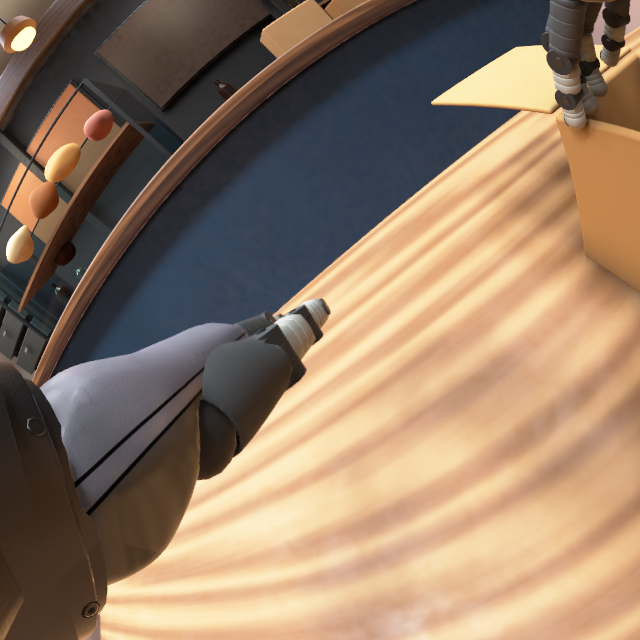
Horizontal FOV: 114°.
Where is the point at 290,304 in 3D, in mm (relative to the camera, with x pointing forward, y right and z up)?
(508, -47, 25)

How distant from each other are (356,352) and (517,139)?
1.320 feet

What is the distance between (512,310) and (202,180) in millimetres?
1362

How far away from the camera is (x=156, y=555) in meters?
0.046

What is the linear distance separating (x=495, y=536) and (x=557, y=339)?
0.155 m

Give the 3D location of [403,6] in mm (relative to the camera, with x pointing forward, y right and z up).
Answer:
(894, 367, 1378)

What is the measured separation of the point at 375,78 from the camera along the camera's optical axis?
45.07 inches

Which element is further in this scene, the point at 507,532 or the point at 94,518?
the point at 507,532

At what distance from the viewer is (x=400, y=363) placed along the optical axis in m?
0.303

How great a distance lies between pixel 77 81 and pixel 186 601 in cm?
330.1

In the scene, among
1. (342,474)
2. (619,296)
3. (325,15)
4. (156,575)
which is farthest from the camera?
(325,15)

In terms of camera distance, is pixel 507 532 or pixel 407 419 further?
pixel 407 419

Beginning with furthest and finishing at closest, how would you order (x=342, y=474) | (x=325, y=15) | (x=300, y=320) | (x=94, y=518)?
(x=325, y=15), (x=342, y=474), (x=300, y=320), (x=94, y=518)

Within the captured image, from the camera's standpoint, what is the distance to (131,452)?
4.6cm

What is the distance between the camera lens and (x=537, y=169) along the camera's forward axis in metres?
0.311

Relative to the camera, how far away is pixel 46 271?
59.90 inches

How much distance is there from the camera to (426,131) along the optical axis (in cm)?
133.3

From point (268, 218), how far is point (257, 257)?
205 mm

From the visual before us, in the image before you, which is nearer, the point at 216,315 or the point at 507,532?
the point at 507,532

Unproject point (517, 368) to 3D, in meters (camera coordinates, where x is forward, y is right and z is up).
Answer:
(0.219, 0.156, -0.038)

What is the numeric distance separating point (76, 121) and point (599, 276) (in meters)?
3.214

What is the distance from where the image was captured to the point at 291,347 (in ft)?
0.379

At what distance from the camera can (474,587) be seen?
14.3 cm
